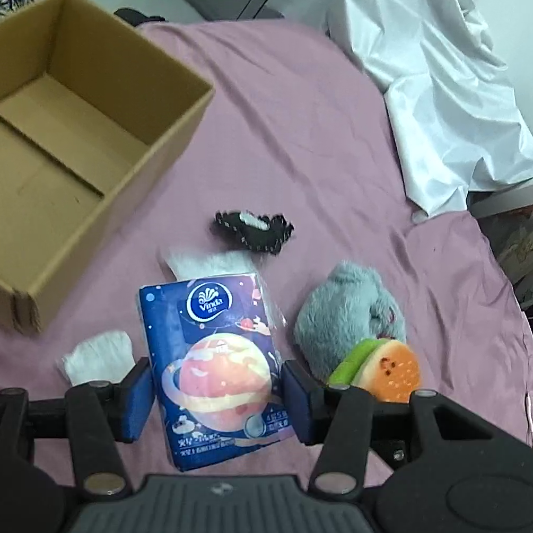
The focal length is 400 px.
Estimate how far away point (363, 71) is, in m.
0.57
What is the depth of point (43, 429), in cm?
8.9
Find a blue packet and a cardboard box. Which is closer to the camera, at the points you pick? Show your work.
Blue packet: at (211, 347), depth: about 13.7 cm
Cardboard box: at (10, 155), depth: about 26.2 cm
Comparison: 13.7 < 26.2
Closer to the camera: blue packet
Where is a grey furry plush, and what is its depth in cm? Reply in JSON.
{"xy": [349, 308], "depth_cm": 27.2}
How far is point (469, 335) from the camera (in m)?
0.43
